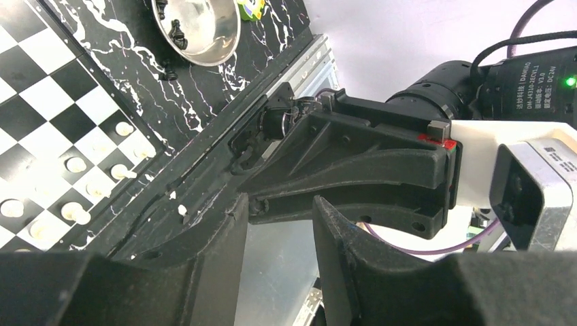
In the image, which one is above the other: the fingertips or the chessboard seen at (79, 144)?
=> In the image, the chessboard seen at (79, 144) is above the fingertips.
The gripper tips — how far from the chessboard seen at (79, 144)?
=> Around 27.5 centimetres to the chessboard seen at (79, 144).
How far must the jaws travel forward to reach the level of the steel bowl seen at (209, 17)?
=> Still 37.3 centimetres.
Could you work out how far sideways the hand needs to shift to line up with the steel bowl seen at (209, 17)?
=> Estimate: 11.1 centimetres to the left.
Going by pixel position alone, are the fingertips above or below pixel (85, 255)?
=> In the image, the fingertips are above pixel (85, 255).
